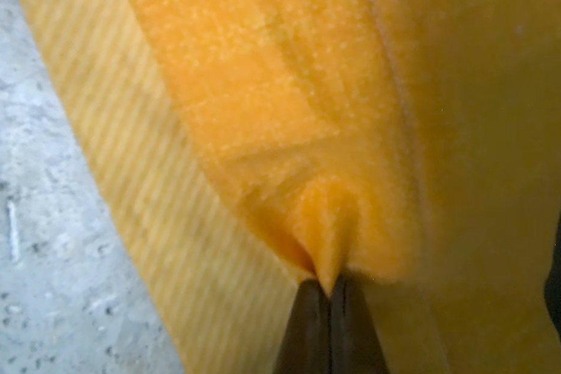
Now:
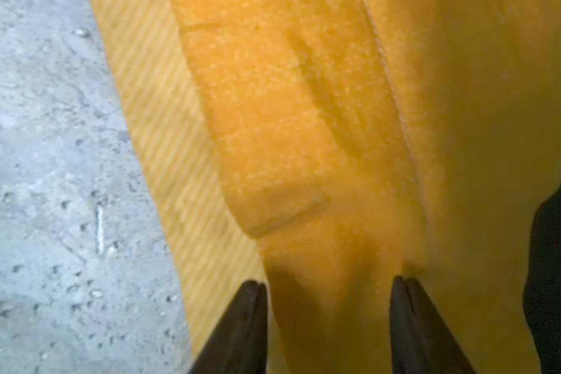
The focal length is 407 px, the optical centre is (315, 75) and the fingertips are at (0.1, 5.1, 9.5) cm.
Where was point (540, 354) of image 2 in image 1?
out of view
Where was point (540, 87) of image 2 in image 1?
[557, 43]
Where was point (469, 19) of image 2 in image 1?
out of view
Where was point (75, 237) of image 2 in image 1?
out of view
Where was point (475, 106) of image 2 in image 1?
[484, 66]
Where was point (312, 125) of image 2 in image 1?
[285, 94]
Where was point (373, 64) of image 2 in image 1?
[361, 16]
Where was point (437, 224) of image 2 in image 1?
[435, 203]
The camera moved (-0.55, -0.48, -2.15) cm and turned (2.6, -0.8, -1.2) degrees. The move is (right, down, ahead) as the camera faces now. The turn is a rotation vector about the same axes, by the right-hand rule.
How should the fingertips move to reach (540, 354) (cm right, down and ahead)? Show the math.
In image 1: out of view, so can't triangulate
Depth by eye ≈ 11.7 cm
Right of the camera ≈ 6.5 cm
Down from the camera ≈ 7.5 cm
From the fingertips = (right, down, depth) - fingertips = (6.5, 7.5, 11.7) - (0.1, 5.1, 9.5) = (6.4, 2.4, 2.2) cm
Between the fingers? no
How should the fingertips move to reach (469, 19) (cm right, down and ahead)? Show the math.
In image 1: out of view, so can't triangulate
Depth by eye ≈ 9.9 cm
Right of the camera = (x - centre x) * depth / focal length = (469 - 315) * 9.9 / 407 = 3.7 cm
Down from the camera = (y - centre y) * depth / focal length = (19 - 75) * 9.9 / 407 = -1.4 cm
From the fingertips = (right, down, depth) - fingertips = (3.7, -1.4, 9.9) - (0.1, 5.1, 9.5) = (3.6, -6.5, 0.4) cm
Between the fingers? no
